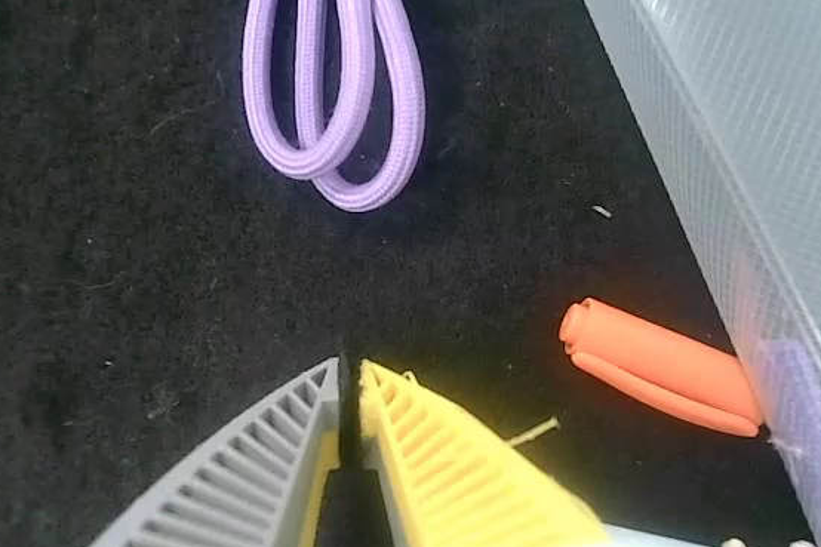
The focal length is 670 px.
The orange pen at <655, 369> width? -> about 1.5 centimetres
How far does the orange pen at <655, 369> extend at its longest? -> about 4.0 centimetres
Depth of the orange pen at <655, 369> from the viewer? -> about 12.7 centimetres
